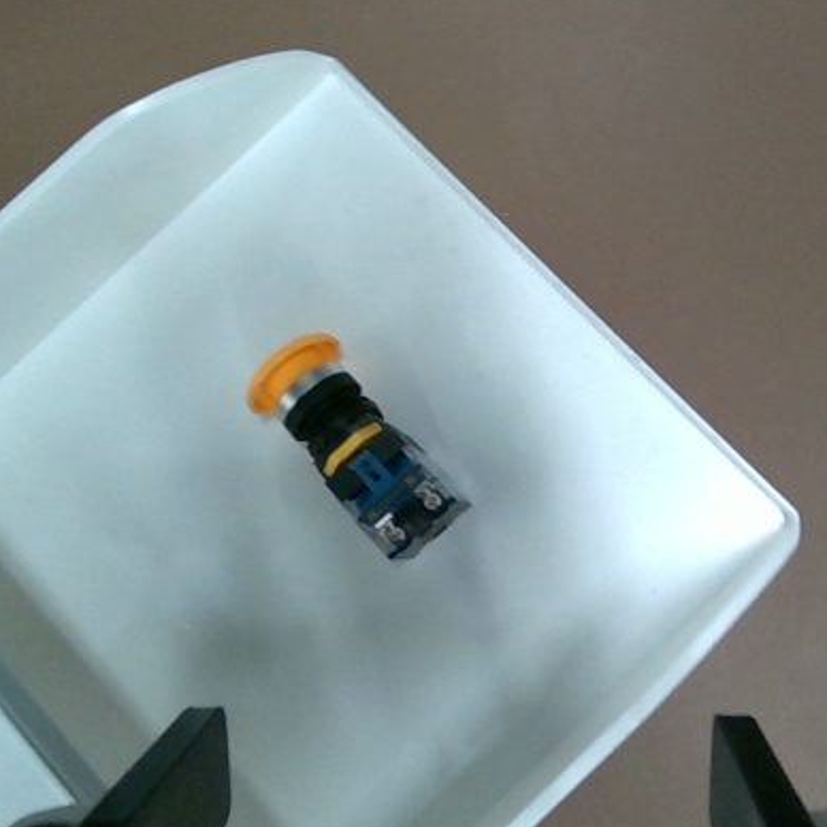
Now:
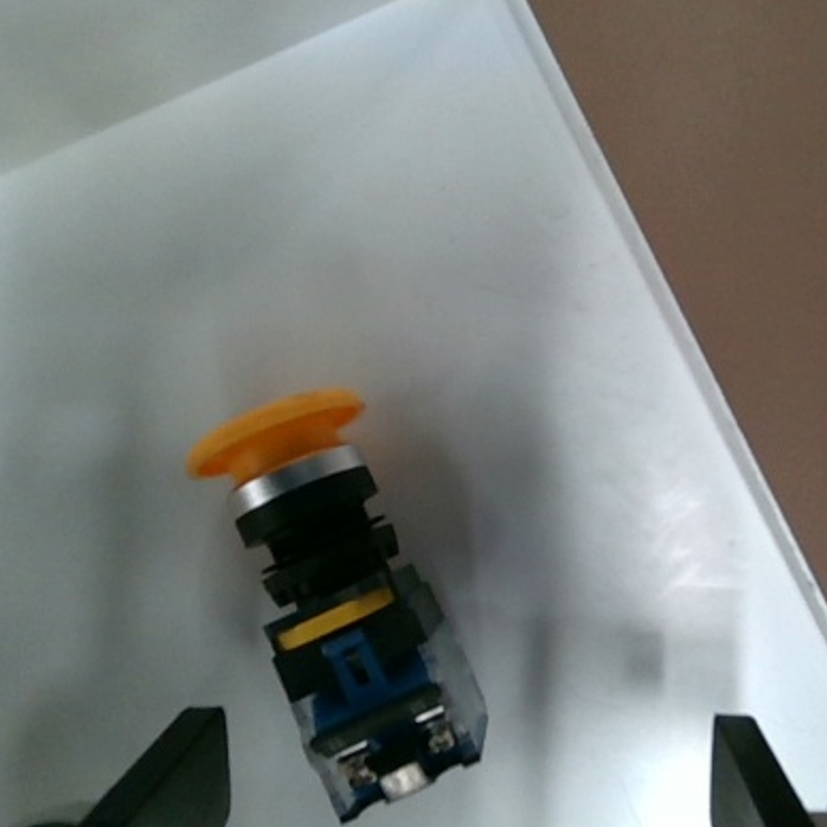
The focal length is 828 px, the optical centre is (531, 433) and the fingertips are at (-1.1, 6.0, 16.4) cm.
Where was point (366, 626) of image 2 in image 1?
[370, 446]
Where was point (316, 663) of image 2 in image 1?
[348, 476]
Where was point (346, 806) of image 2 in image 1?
[390, 551]
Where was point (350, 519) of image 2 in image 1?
[344, 399]
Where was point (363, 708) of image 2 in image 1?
[382, 493]
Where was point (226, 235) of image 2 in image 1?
[231, 280]
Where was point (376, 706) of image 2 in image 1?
[389, 489]
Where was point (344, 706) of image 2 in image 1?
[371, 495]
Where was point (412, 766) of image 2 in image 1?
[421, 518]
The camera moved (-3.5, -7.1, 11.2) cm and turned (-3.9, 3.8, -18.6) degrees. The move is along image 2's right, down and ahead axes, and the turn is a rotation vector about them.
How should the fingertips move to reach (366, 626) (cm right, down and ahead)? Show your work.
Match in image 1: (370, 446)
Lens distortion: small
Corrected for the turn = (370, 446) rotated by (3.9, -3.8, 18.6) degrees = (326, 328)
Disparity in y = 328 − 626 = -298 px
Pixels from centre = 328 − 433 = -105 px
Depth = (focal length × move down − pixels from centre × move ahead) / disparity = (828 × (-7.1) − (-105) × 11.2) / (-298) = (-5878.8 − (-1176)) / (-298) = -4702.8 / (-298) = 15.8 cm
Right of the camera = (x − centre x) × depth / focal length = (366 − 531) × 15.8 / 828 = -3.1 cm
Down from the camera = (y − centre y) × depth / focal length = (626 − 433) × 15.8 / 828 = 3.7 cm
Offset = (right, down, depth) − fingertips = (-3.1, 3.7, 15.8) − (-1.1, 6.0, 16.4) = (-2.0, -2.3, -0.6) cm
If I closed now, would that point be between the fingertips? no
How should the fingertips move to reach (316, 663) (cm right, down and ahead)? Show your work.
Match in image 1: (348, 476)
Lens distortion: small
Corrected for the turn = (348, 476) rotated by (3.9, -3.8, 18.6) degrees = (295, 350)
Disparity in y = 350 − 663 = -313 px
Pixels from centre = 350 − 433 = -83 px
Depth = (focal length × move down − pixels from centre × move ahead) / disparity = (828 × (-7.1) − (-83) × 11.2) / (-313) = (-5878.8 − (-929.6)) / (-313) = -4949.2 / (-313) = 15.8 cm
Right of the camera = (x − centre x) × depth / focal length = (316 − 531) × 15.8 / 828 = -4.1 cm
Down from the camera = (y − centre y) × depth / focal length = (663 − 433) × 15.8 / 828 = 4.4 cm
Offset = (right, down, depth) − fingertips = (-4.1, 4.4, 15.8) − (-1.1, 6.0, 16.4) = (-3.0, -1.6, -0.6) cm
If I closed now, would that point be between the fingertips? maybe
